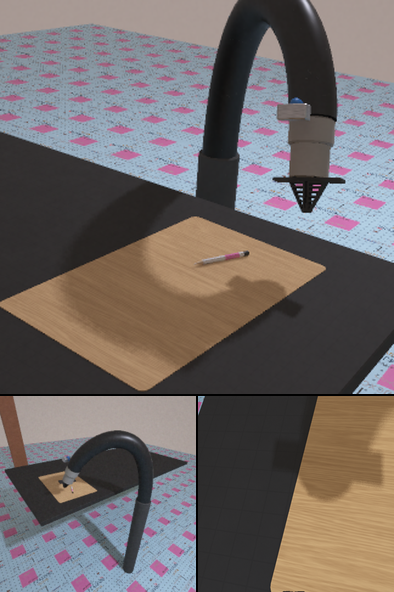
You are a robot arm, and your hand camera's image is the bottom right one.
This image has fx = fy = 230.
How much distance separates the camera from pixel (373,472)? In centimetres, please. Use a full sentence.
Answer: In camera coordinates, pixel (373,472) has a depth of 23.6cm.
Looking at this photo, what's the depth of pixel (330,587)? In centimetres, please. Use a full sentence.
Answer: The distance between the lens and pixel (330,587) is 20.9cm.
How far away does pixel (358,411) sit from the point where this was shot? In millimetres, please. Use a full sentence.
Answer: The camera is separated from pixel (358,411) by 264mm.
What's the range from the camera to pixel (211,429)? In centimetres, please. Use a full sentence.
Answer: Relative to the camera, pixel (211,429) sits at a depth of 30.7cm.
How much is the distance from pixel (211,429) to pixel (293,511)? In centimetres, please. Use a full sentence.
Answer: The 3D distance between pixel (211,429) and pixel (293,511) comes to 16.0cm.
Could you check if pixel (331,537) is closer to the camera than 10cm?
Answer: no
